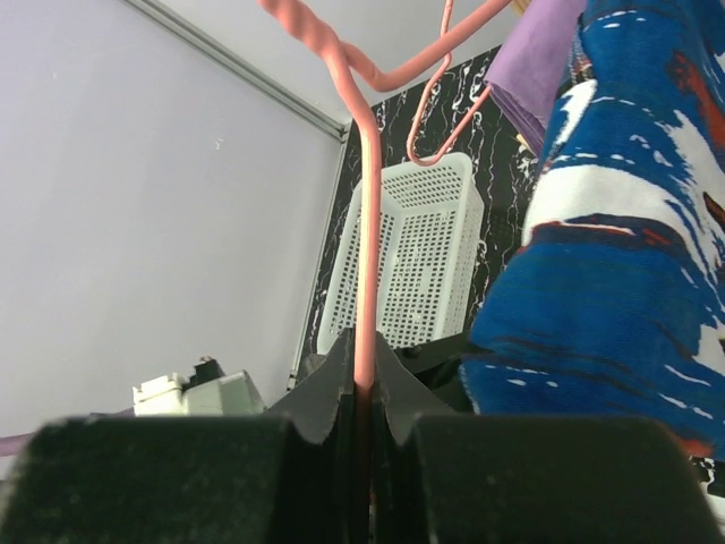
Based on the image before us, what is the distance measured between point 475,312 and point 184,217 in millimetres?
616

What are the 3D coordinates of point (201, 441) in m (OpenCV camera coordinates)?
(-0.012, 0.012, 0.032)

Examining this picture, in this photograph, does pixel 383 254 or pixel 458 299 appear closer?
pixel 458 299

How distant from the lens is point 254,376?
100.5cm

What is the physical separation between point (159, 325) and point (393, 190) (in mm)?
529

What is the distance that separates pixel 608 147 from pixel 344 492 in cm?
19.1

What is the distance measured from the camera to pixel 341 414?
0.077 metres

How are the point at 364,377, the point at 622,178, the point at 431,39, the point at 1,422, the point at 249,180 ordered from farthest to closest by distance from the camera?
the point at 249,180, the point at 431,39, the point at 1,422, the point at 622,178, the point at 364,377

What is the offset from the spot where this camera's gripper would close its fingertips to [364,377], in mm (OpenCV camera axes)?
(1, 3, -53)

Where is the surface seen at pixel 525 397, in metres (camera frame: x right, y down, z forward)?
(0.059, 0.045, 0.166)

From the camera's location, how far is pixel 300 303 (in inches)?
42.89

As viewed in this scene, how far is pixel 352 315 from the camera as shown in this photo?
0.808 metres

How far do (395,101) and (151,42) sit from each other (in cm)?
52.2

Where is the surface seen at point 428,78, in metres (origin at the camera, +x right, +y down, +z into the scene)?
(0.133, -0.426, 0.951)

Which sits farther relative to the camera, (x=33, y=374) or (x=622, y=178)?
(x=33, y=374)

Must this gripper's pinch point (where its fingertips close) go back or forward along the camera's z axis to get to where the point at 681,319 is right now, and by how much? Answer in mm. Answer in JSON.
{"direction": "forward", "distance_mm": 25}

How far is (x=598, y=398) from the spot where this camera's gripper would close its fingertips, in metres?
0.090

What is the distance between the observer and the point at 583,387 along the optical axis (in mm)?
161

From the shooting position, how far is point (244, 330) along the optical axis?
99.4 centimetres

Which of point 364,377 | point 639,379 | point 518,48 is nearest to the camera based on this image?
point 364,377

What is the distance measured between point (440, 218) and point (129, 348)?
24.79 inches

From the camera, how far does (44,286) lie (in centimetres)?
75.0

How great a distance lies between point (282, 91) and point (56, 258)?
61.6 centimetres

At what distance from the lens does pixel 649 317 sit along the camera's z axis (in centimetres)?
16.8

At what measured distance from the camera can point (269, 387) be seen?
1029 mm

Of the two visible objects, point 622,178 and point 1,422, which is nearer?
point 622,178

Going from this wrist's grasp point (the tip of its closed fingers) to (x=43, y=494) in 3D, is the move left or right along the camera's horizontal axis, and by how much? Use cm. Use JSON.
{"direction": "left", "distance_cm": 2.0}
